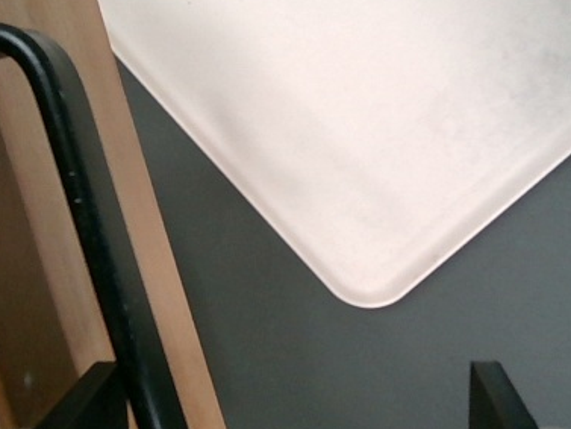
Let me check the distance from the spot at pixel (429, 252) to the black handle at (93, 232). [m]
0.285 meters
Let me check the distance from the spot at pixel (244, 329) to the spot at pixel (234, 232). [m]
0.072 meters
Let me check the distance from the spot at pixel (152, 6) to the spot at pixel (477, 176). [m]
0.249 meters
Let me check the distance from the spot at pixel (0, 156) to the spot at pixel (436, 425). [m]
0.351 meters
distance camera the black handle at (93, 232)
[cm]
14.8 centimeters
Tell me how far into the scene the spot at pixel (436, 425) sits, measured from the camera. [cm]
41.6 centimeters
